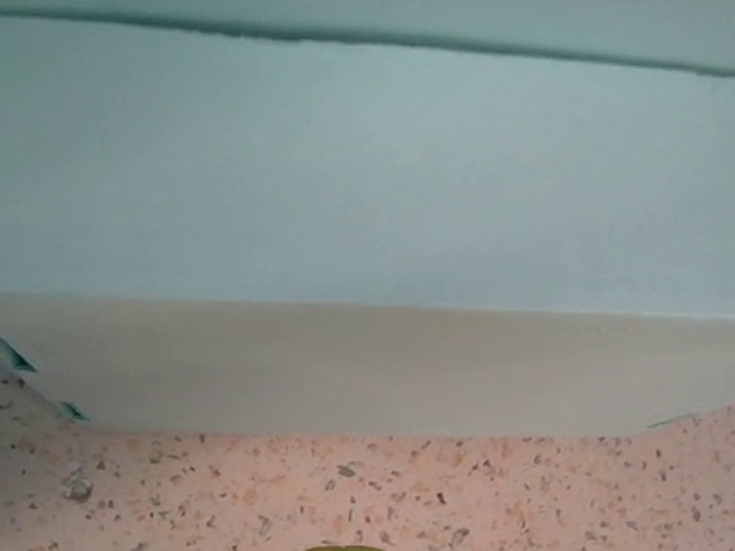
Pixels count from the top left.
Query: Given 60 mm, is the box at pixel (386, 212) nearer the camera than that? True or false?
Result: False
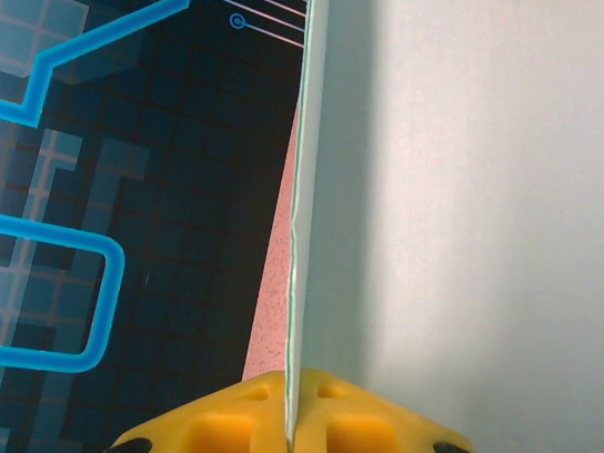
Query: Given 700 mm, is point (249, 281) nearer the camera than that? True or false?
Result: True
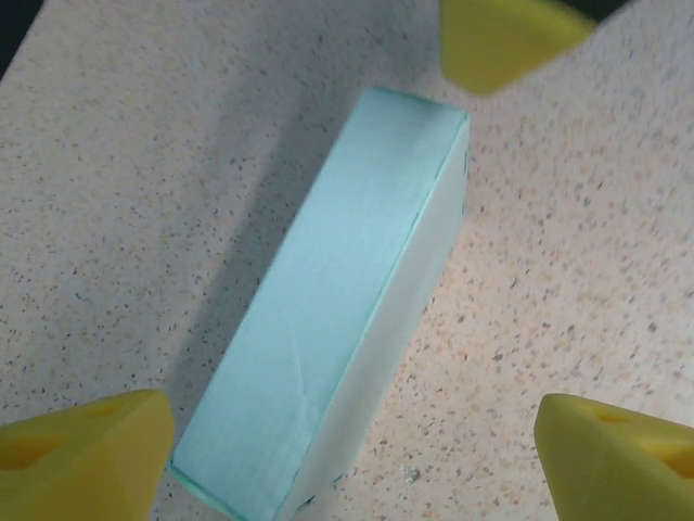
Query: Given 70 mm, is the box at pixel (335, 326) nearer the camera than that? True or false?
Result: False
